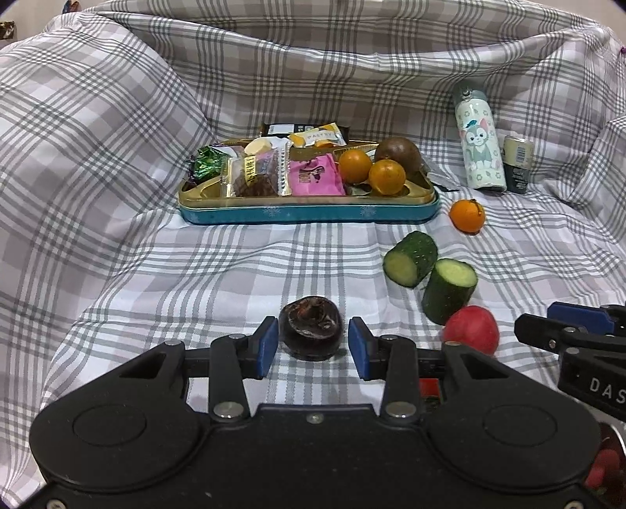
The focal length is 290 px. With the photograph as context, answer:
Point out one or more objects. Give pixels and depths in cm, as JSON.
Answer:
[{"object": "loose orange", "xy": [467, 216], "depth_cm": 28.9}, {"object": "brown fruit", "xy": [399, 150], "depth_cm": 32.4}, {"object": "small can", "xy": [517, 165], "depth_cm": 37.5}, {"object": "plaid cloth", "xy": [98, 156], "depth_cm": 23.8}, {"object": "cartoon-printed bottle", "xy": [479, 152], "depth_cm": 37.1}]

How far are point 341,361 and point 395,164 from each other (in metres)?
0.201

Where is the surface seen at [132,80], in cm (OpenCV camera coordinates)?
(-25.1, -23.8, 28.6)

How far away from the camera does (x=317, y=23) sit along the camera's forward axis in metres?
0.347

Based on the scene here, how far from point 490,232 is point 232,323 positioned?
290mm

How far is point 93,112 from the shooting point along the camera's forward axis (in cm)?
23.1

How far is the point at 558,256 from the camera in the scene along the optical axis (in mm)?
267

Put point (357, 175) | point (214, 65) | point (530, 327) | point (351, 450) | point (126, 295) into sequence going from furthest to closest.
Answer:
1. point (214, 65)
2. point (357, 175)
3. point (126, 295)
4. point (530, 327)
5. point (351, 450)

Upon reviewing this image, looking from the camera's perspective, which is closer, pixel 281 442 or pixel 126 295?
pixel 281 442

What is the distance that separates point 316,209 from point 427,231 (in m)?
0.121

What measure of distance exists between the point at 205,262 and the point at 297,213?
4.13 inches

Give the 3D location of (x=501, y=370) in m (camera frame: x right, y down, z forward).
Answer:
(0.056, 0.035, 0.070)

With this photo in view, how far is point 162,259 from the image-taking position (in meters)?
0.258

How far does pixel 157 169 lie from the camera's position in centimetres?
31.8

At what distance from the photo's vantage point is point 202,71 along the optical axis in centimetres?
38.0

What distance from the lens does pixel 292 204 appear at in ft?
0.963

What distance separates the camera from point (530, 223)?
31.3 centimetres

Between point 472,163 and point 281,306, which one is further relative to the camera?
point 472,163
